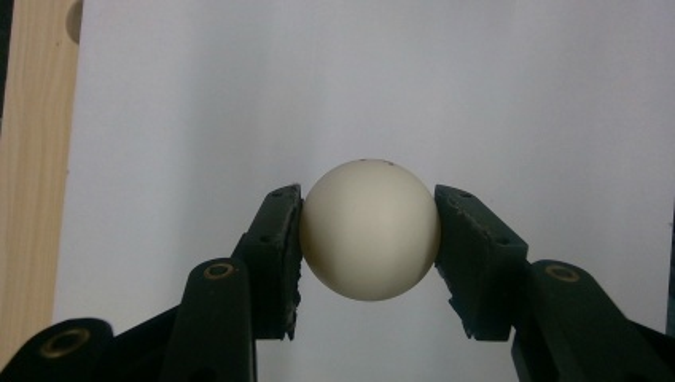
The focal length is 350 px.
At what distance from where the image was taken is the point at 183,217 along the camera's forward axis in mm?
301

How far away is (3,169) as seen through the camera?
13.61 inches

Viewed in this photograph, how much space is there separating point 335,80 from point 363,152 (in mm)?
65

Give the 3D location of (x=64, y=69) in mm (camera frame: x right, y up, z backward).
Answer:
(-270, 120, -338)

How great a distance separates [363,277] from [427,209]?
22mm

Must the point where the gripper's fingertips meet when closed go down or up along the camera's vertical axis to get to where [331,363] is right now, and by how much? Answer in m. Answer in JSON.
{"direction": "down", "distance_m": 0.135}

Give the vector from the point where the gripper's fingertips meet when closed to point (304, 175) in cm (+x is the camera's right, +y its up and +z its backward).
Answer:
(-3.7, 2.0, -17.6)

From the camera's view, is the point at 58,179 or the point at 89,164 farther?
the point at 58,179

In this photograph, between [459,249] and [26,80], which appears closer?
[459,249]

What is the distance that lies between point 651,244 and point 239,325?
12.89 inches

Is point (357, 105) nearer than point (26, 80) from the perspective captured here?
Yes

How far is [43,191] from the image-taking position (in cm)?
33.9

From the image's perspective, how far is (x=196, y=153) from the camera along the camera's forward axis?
301mm

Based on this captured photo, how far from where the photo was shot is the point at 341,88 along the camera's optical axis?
0.287 m

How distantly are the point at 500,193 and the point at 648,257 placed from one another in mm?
117

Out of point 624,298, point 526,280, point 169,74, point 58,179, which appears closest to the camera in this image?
point 526,280

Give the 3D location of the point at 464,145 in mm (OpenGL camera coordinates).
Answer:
(101, 36, -275)

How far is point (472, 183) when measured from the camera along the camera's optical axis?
0.274m

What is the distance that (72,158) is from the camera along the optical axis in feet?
1.029

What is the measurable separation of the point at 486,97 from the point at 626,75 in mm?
105

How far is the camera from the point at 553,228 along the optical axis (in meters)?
0.267

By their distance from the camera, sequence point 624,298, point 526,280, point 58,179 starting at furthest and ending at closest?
point 58,179 → point 624,298 → point 526,280

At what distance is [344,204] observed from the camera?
78 millimetres

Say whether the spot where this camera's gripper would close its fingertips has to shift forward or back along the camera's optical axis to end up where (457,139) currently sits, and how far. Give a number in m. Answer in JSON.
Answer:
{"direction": "forward", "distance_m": 0.162}

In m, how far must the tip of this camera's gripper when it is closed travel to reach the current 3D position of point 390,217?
0.037

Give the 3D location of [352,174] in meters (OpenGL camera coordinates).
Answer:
(0.004, 0.004, -0.083)
